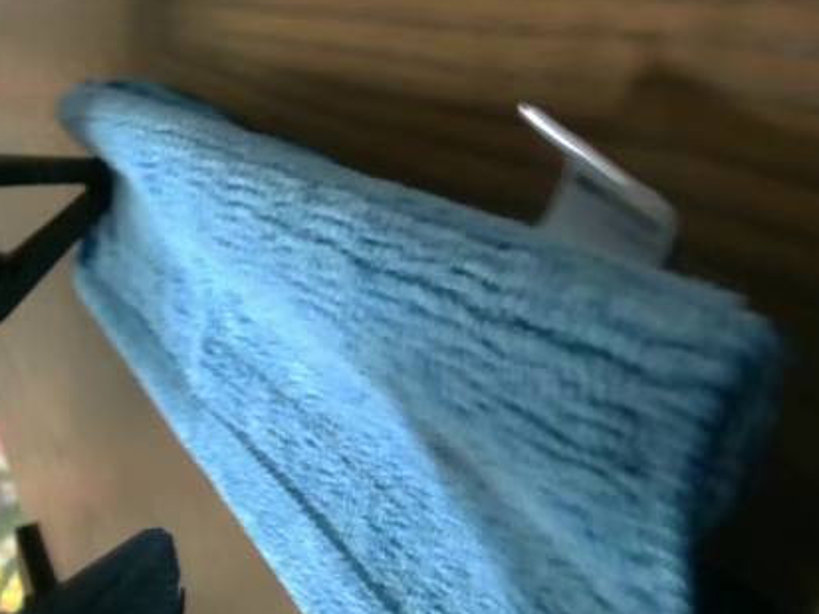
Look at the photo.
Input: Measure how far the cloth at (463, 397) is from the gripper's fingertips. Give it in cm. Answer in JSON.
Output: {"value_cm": 3.0}
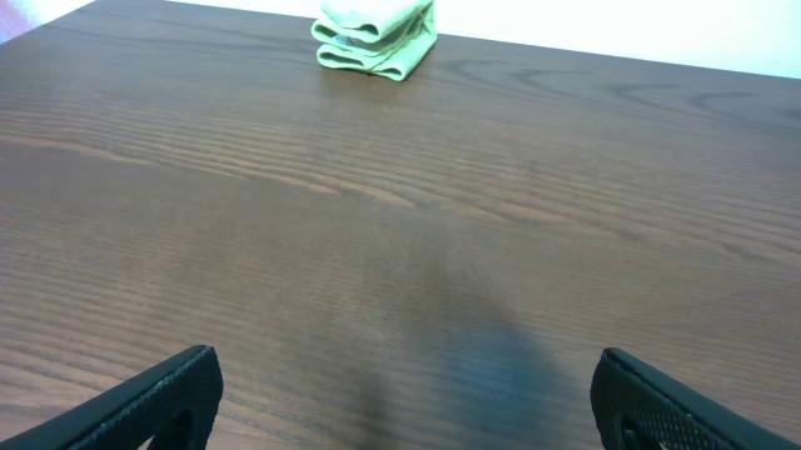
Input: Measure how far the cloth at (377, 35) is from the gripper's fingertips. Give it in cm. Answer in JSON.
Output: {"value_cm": 40.9}
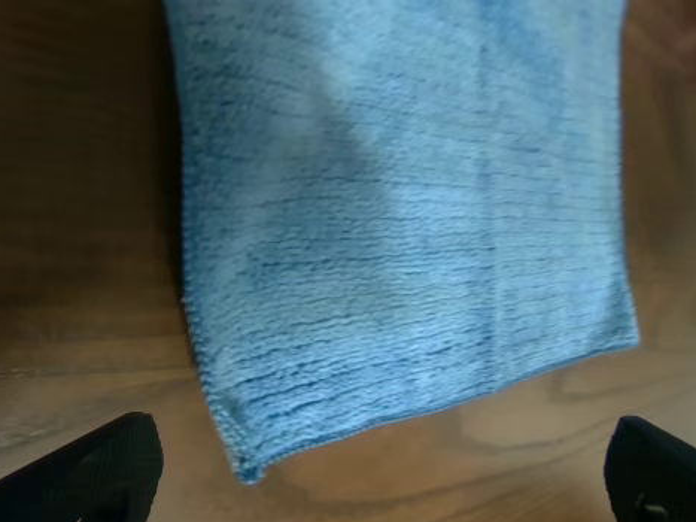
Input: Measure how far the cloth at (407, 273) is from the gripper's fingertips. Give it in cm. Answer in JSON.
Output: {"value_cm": 11.7}
